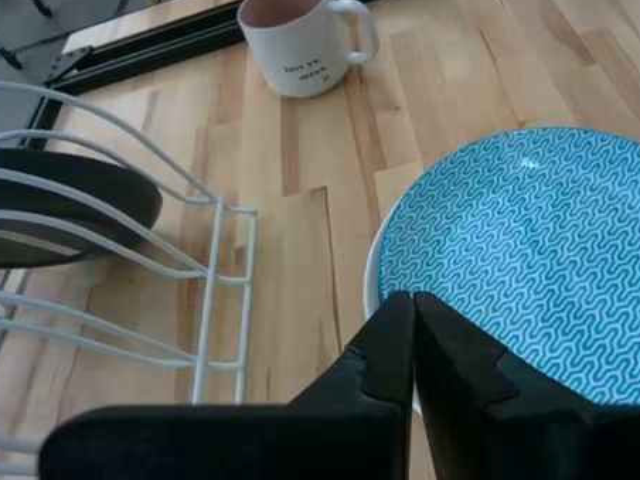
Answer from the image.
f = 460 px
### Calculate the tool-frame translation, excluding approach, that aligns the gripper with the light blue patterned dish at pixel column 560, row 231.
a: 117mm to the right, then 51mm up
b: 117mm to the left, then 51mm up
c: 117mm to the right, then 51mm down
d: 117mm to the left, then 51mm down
c

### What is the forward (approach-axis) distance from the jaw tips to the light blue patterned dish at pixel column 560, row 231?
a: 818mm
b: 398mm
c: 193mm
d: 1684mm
c

